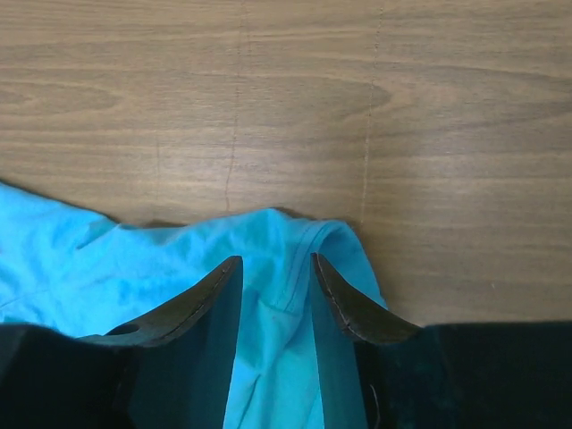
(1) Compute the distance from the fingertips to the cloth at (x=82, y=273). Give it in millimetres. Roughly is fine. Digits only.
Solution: 132
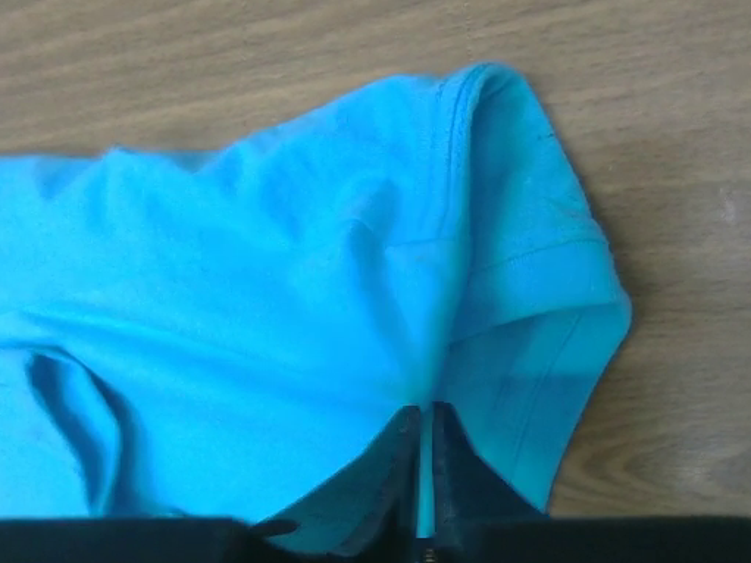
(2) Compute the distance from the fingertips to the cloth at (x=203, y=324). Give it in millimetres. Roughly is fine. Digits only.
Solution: 83
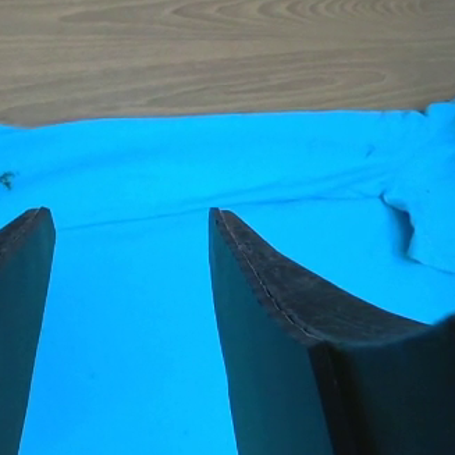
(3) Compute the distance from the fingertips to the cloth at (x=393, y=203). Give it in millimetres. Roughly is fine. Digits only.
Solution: 397
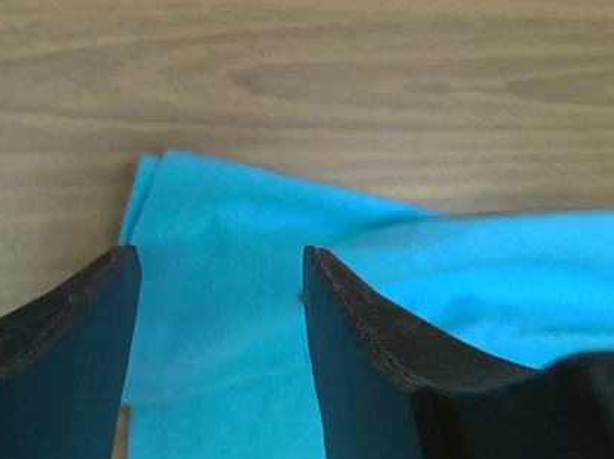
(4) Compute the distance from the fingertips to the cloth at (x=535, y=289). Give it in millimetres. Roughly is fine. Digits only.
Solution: 150
